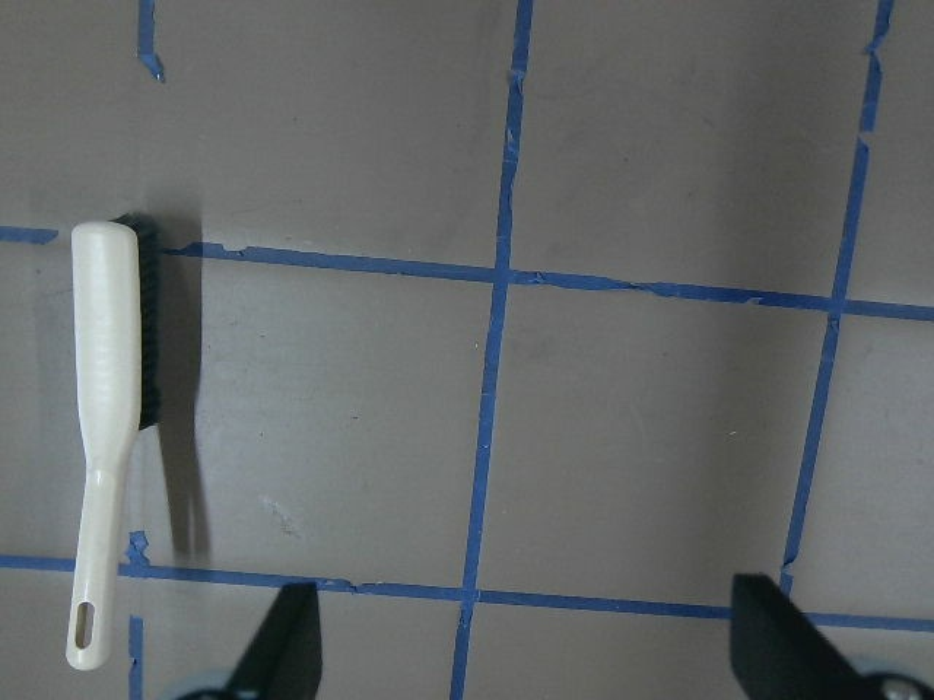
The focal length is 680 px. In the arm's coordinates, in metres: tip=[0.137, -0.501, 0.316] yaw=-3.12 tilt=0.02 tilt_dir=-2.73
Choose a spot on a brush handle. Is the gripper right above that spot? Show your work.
Brush handle: at (105, 254)
Spot straight below the gripper: (479, 384)
Error right in the picture ≈ -0.224 m
Error up in the picture ≈ 0.095 m
Picture right, in the arm's axes = (cos(yaw), sin(yaw)) = (cos(-3.12), sin(-3.12)) = (-1.000, -0.022)
Picture up, in the arm's axes = (-sin(yaw), cos(yaw)) = (0.022, -1.000)
Move = error right × picture right + error up × picture up = -0.224 × (-1.000, -0.022) + 0.095 × (0.022, -1.000) = (0.226, -0.090) m
New position = tip + move = (0.137, -0.501) + (0.226, -0.090) = (0.363, -0.591) m
Distance to move = √(0.226² + (-0.090)²) = 0.243 m
Lined up (within 0.02 m)? 0.243 ≥ 0.02, so no
